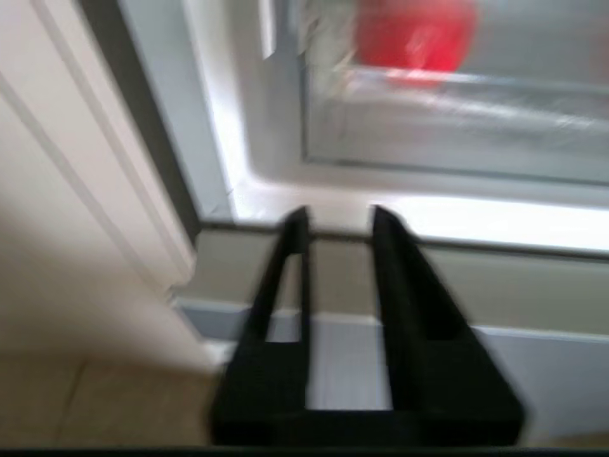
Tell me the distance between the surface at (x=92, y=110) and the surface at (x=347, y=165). 16 centimeters
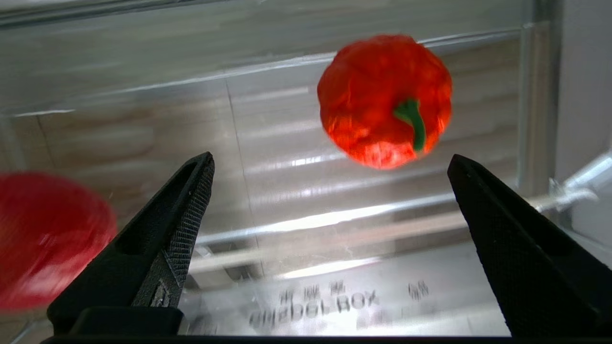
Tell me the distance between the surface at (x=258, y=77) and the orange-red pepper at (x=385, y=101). 15 centimeters
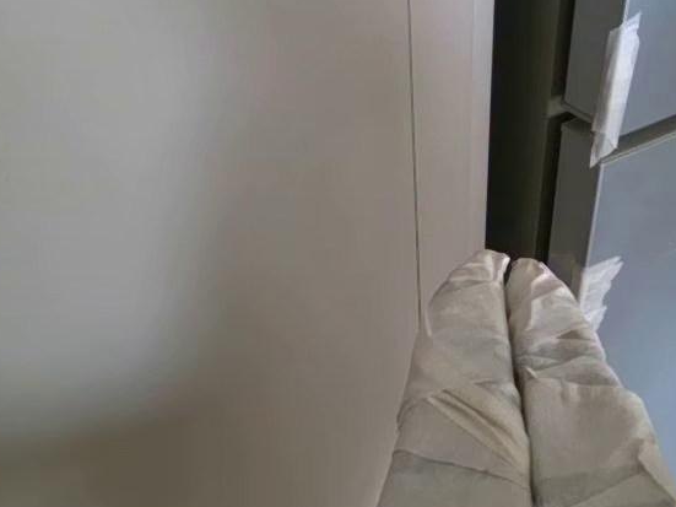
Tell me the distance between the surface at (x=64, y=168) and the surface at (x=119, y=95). 5 centimeters
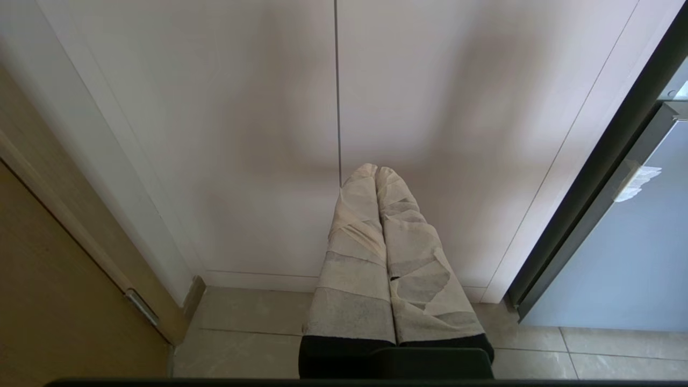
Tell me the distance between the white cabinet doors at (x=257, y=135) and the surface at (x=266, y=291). 64 centimeters
